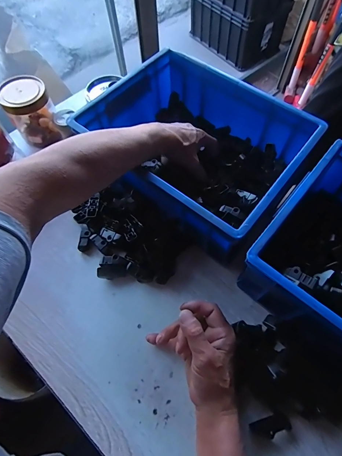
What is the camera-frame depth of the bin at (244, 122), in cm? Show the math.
Edges: (113, 85), (271, 204)
True size parallel to the image plane ~ 35.4 cm
Size in pixels = sqrt((271 - 113)**2 + (204 - 85)**2) = 198 px
Focal length ~ 280 px
Depth = focal length * true size / size in pixels = 280 * 35.4 / 198 = 50.1 cm
